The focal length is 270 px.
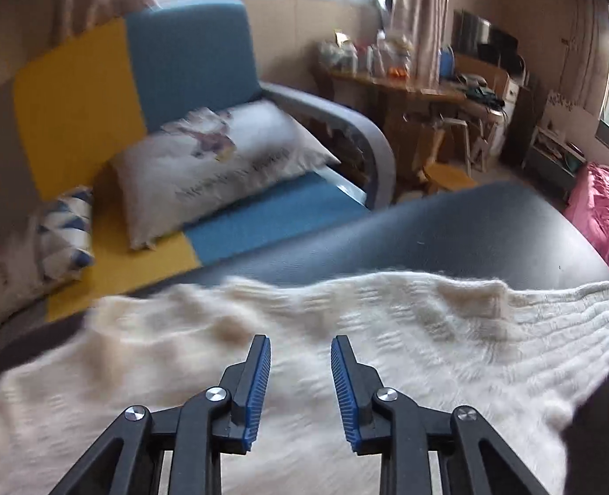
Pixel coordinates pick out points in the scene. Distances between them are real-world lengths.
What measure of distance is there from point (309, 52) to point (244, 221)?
95.1 cm

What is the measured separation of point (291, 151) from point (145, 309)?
54.9 centimetres

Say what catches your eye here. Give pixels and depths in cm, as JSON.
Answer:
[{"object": "cream knitted sweater", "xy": [392, 337], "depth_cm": 16.3}, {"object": "white pillow", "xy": [216, 161], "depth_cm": 56.3}, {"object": "cluttered wooden desk", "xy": [415, 86], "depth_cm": 86.6}, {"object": "dark table", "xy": [458, 231], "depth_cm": 27.0}]

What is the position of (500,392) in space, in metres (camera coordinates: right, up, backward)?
(0.134, -0.093, -0.127)

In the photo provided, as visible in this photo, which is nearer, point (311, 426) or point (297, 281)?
point (311, 426)

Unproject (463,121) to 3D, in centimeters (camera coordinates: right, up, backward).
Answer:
(63.3, 51.7, -87.1)

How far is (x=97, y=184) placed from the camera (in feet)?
1.967

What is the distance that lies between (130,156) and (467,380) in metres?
0.749

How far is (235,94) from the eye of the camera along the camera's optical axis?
718 mm

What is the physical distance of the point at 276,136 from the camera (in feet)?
2.058

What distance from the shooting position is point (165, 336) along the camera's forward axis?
153 millimetres

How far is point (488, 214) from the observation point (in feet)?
0.986

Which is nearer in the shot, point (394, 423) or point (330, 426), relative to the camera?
point (394, 423)

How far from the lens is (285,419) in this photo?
0.413 ft

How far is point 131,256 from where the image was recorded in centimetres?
48.7

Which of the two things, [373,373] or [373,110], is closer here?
[373,373]

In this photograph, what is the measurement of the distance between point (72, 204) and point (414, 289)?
73.4 cm

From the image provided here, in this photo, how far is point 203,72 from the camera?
63.0cm
